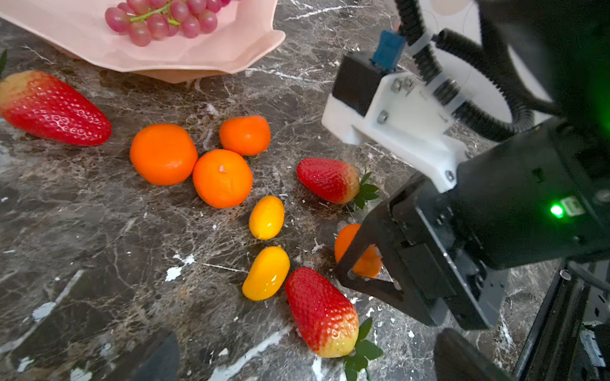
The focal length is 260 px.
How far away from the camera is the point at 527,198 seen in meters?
0.111

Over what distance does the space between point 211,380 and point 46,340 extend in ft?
0.288

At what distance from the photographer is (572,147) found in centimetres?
10.1

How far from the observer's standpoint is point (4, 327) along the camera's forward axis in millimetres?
132

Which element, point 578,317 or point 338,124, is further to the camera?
point 578,317

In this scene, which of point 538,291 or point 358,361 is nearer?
point 358,361

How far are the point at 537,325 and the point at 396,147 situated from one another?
310 mm

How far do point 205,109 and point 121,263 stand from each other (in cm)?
14.6

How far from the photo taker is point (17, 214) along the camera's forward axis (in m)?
0.157

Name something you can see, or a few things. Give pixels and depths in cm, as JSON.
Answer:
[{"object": "pale pink fruit bowl", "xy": [53, 5], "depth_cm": 22.0}]

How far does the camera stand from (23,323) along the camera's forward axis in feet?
0.445

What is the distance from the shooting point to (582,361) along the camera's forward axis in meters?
0.275

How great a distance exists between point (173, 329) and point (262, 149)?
0.449 feet

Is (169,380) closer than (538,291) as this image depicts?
Yes

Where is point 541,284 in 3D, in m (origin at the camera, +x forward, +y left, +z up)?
(0.335, -0.303, -0.113)

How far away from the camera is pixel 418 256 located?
0.126 meters

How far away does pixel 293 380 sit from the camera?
0.172 metres

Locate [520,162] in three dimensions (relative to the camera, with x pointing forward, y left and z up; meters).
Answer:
(0.114, -0.093, 0.011)
